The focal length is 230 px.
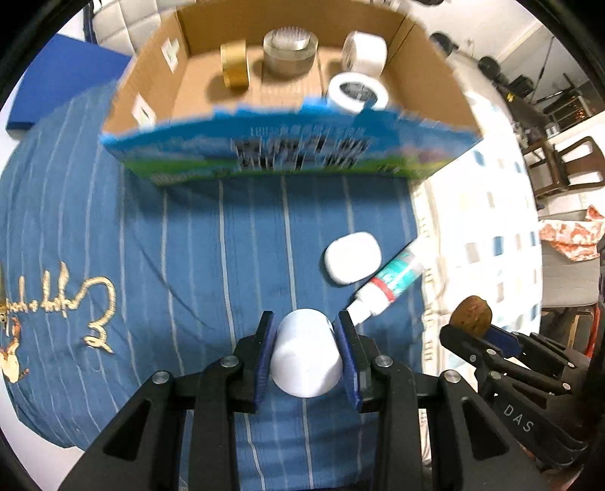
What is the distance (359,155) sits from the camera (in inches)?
7.49

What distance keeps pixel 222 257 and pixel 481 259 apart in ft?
1.073

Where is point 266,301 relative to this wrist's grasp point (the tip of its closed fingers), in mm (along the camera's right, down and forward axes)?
(-36, 9, 88)

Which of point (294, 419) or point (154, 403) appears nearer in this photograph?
point (154, 403)

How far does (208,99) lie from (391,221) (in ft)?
0.873

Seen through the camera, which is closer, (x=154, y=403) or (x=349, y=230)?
(x=154, y=403)

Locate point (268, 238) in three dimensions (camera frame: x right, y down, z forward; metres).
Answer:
(-0.035, -0.017, 0.224)

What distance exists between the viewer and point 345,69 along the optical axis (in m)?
0.235

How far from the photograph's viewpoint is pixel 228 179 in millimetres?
222

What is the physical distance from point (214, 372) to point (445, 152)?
24.0 centimetres

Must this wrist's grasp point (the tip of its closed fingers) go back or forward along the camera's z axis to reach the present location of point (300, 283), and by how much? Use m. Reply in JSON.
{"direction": "forward", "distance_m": 0.094}

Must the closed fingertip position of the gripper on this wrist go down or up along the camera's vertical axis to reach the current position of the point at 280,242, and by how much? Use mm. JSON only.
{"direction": "up", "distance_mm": 48}

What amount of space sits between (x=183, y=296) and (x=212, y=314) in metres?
0.035

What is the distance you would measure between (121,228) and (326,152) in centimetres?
23.4

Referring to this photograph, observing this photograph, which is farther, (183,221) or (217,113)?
(183,221)

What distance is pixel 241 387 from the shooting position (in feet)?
0.214

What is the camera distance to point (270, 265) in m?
0.222

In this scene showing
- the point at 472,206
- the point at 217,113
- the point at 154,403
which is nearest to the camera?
the point at 154,403

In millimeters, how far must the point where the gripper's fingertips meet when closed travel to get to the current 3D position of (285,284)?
94

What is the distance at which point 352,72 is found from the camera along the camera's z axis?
0.222 metres

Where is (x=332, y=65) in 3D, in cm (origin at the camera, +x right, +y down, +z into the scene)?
(4.1, -27.1, 24.6)

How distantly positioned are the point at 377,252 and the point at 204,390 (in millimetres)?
202

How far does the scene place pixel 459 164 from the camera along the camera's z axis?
0.262 metres

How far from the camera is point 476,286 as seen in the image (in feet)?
0.818

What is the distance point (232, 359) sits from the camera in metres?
0.074

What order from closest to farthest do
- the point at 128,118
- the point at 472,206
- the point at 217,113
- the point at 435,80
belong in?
1. the point at 217,113
2. the point at 128,118
3. the point at 435,80
4. the point at 472,206

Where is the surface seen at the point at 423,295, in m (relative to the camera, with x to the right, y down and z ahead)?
(0.137, 0.045, 0.238)
